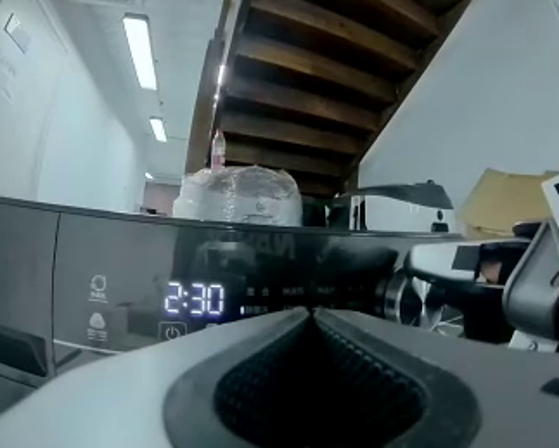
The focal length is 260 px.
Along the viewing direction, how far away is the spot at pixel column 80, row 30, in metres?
1.555 m

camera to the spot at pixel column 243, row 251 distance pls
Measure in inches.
7.2 in

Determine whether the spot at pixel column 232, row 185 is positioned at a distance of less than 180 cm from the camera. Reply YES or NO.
YES

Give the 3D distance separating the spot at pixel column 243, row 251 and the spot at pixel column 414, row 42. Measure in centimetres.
186.5 cm

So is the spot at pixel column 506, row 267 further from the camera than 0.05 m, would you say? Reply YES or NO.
YES

